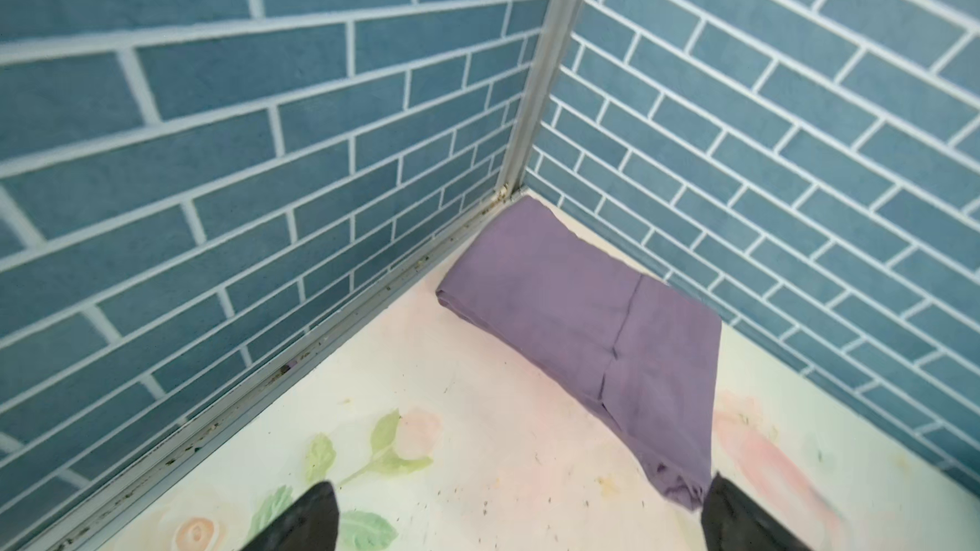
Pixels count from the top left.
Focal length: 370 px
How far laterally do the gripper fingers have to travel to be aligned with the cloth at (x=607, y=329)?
4.7 in right.
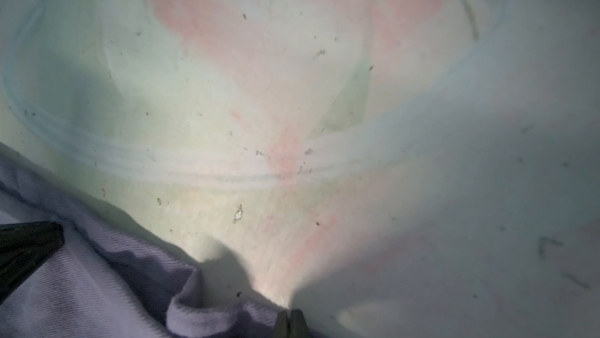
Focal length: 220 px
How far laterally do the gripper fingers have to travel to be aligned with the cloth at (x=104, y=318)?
3.8 in left.
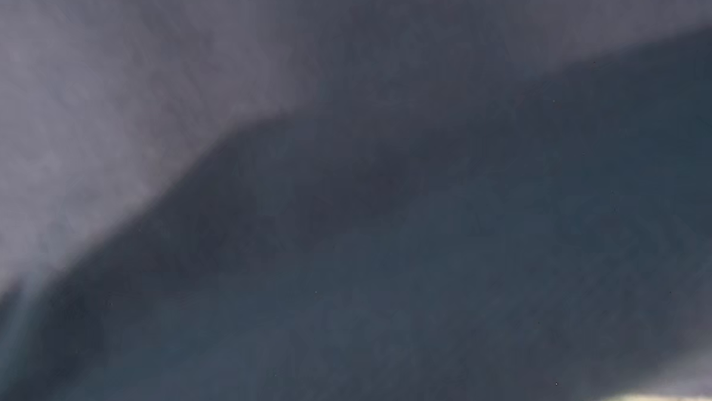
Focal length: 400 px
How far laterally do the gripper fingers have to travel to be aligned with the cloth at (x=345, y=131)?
0.2 in left.
